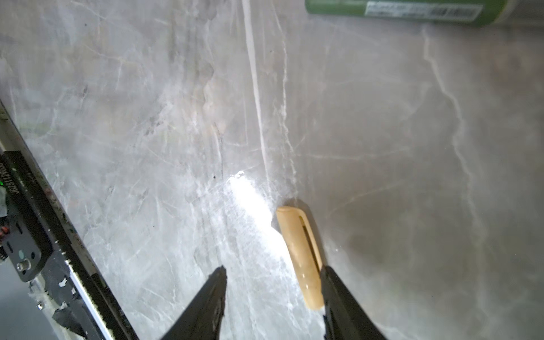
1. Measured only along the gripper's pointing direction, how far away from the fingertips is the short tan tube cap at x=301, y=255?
It's 0.019 metres.
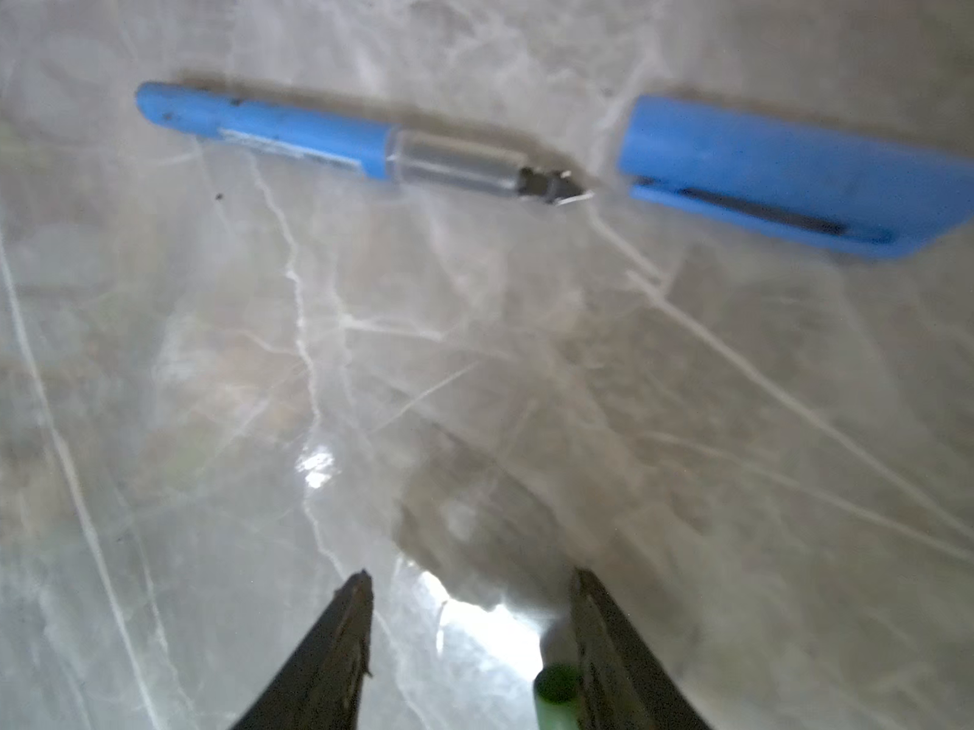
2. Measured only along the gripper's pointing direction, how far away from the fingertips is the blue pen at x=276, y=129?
It's 0.050 metres.
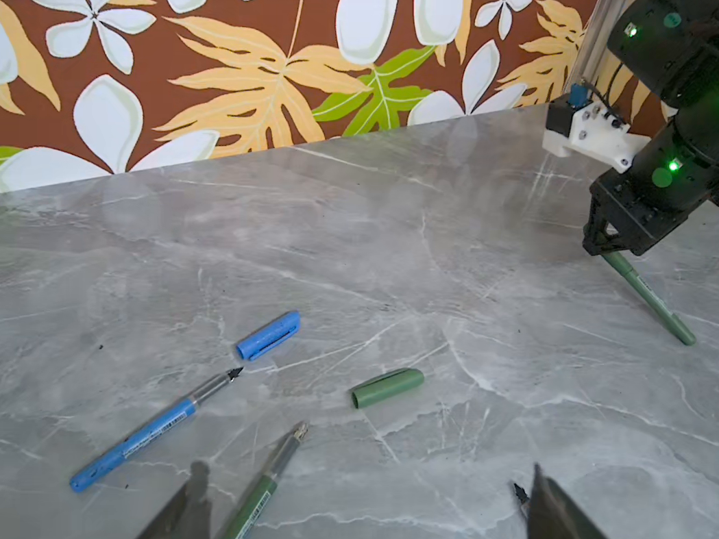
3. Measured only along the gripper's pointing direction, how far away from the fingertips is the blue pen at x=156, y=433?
It's 0.161 metres.
